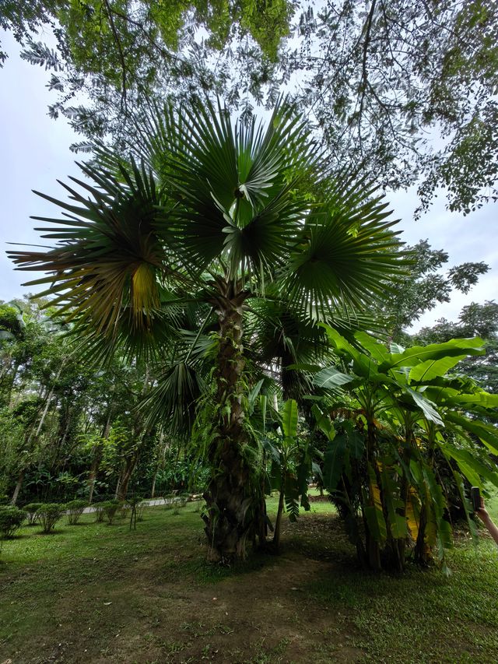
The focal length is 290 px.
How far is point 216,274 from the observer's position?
392cm

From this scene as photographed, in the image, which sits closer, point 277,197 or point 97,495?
point 277,197

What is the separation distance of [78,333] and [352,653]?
3771 mm

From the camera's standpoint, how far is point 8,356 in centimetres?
1029

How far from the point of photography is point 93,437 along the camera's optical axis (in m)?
8.63

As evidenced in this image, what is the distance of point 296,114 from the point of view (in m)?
3.29

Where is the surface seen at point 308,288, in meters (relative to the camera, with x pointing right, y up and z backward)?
(0.72, 0.53, -3.54)

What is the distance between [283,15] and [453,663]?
557 cm

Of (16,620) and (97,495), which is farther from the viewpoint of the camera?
(97,495)

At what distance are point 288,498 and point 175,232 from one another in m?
3.31

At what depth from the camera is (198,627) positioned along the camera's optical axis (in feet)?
7.11

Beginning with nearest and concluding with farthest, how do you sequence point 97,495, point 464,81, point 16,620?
point 16,620 < point 464,81 < point 97,495

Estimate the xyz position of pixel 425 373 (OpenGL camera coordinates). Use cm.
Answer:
(155, -36, -256)

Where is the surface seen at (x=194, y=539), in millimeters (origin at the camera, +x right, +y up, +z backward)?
(-843, -3192, -4488)

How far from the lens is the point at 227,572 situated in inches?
118

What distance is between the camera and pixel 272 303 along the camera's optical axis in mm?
4184

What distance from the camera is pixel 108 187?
9.16 ft

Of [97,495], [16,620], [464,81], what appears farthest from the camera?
[97,495]

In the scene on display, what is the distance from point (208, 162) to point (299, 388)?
3.11 meters

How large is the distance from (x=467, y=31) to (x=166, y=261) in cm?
371

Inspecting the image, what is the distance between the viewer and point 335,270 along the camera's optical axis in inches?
133

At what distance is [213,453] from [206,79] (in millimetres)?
4526
